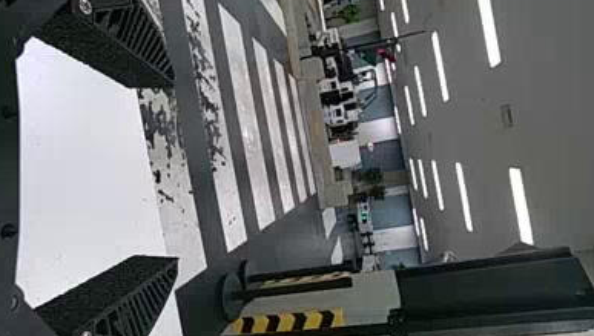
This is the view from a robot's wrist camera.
**the spot at pixel (283,226) further from lens than the spot at pixel (591,111)
Return a boolean.**
true

**From where this photo was taken, how far away is the grey ceiling at pixel (488,141)?**
It's about 14.3 ft away.

**Hey, which is nearer the camera, the spot at pixel (587,197) or the spot at pixel (117,215)?**
The spot at pixel (117,215), it seems.

**Is the spot at pixel (95,114) or is the spot at pixel (418,22) the farther one from the camera?**
The spot at pixel (418,22), I'd say.

